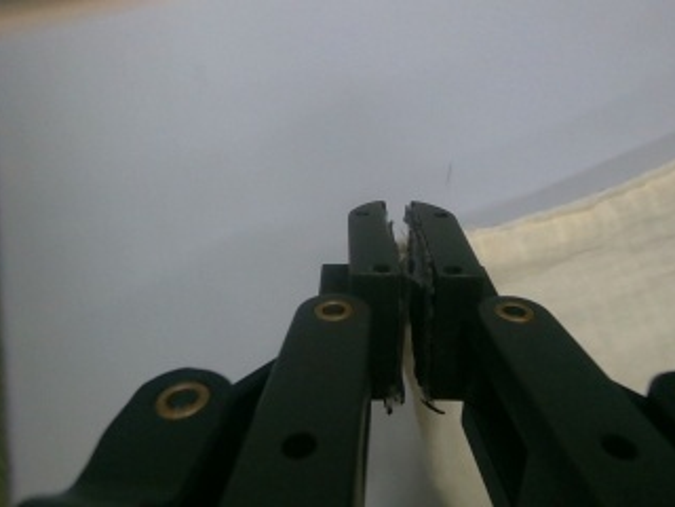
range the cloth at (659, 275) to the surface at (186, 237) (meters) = 0.15
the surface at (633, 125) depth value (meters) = 0.17
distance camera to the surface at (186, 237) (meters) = 0.14
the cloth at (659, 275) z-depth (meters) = 0.14
